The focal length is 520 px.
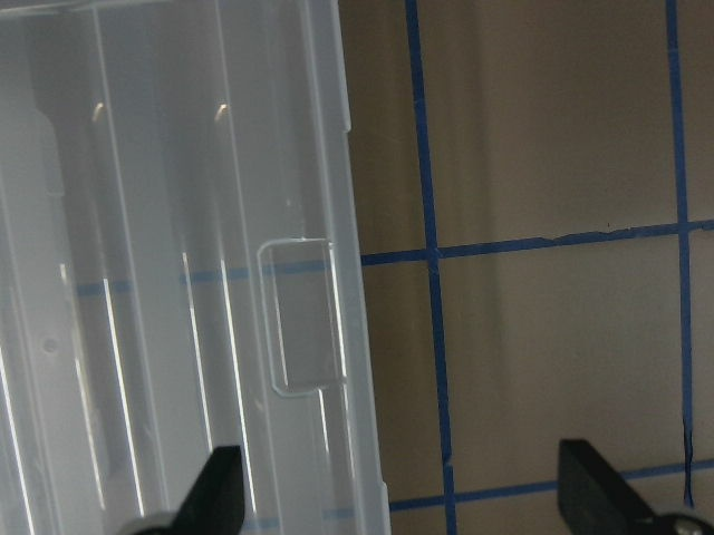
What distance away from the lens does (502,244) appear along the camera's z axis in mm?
472

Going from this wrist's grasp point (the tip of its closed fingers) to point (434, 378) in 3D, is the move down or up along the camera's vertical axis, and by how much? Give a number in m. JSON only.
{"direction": "down", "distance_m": 0.045}

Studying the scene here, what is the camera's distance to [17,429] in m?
0.44

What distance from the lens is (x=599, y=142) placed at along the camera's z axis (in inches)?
18.36

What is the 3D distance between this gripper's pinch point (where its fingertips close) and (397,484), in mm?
364

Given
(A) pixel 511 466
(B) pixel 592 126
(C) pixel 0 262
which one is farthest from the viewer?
(A) pixel 511 466

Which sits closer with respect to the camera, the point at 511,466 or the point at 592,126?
the point at 592,126

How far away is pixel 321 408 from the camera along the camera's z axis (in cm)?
47.8

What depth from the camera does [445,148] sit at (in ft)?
1.50

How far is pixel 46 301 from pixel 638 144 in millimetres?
538

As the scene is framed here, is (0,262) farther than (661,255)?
No

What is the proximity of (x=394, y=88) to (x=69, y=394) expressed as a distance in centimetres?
38.8

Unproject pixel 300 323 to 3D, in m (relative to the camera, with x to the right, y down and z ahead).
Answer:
(-0.053, 0.051, 0.468)

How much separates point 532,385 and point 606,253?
0.14 metres

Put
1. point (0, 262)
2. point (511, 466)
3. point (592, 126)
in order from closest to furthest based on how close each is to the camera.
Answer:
point (0, 262) → point (592, 126) → point (511, 466)

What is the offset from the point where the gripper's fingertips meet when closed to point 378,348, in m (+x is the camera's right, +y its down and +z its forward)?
(0.006, 0.017, 0.316)

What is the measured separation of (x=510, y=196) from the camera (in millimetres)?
467

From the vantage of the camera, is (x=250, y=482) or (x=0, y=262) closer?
(x=0, y=262)

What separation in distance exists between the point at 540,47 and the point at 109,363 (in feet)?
1.54

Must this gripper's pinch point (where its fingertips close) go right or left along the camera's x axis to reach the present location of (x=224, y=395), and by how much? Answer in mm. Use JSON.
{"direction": "left", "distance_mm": 134}

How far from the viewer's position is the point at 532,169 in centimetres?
46.6

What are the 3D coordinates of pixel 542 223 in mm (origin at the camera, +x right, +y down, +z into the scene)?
(167, -40, 472)

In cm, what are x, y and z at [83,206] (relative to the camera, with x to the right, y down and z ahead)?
(-23.6, -5.2, 44.3)

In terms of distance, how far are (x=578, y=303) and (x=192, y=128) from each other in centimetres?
38.0

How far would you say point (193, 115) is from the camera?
44.2 centimetres

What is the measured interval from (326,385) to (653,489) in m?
0.34

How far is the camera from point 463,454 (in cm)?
49.2
